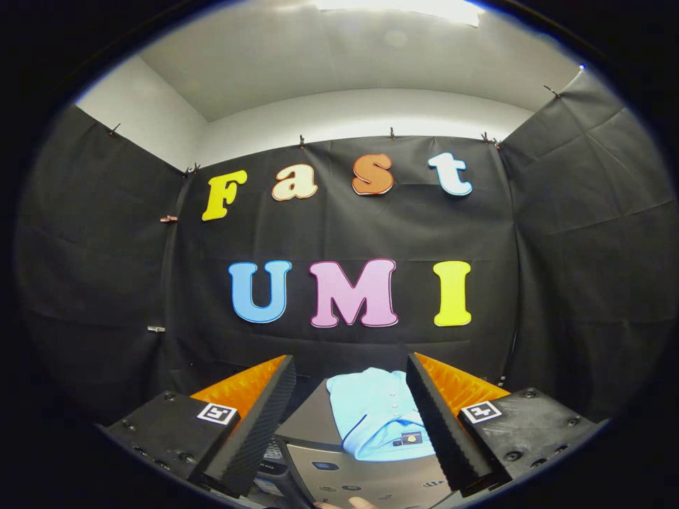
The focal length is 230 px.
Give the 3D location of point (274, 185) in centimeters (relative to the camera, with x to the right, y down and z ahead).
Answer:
(-34.5, -41.5, 113.4)

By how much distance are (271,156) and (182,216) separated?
2.309 feet

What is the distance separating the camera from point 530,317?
689mm

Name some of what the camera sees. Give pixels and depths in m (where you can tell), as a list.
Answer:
- washing machine (347,477)
- folded shirt (375,417): 0.292 m

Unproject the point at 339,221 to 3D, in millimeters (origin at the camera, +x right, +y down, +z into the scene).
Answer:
(-2, -166, 1007)

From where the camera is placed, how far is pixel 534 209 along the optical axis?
2.426 ft

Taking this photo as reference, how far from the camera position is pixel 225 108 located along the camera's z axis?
5.150 ft

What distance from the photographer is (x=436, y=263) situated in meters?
0.878

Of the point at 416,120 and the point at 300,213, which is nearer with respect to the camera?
the point at 300,213

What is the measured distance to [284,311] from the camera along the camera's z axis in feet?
3.086

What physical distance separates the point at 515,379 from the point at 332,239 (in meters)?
1.100

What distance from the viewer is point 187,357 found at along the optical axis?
37.53 inches

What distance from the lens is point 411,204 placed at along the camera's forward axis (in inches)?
38.07

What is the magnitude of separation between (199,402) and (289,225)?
1.023 m

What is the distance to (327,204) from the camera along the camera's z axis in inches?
40.97

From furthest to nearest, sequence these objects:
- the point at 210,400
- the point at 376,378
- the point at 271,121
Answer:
the point at 271,121
the point at 376,378
the point at 210,400

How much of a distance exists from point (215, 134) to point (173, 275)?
1444 millimetres

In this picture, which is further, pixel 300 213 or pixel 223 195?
pixel 223 195
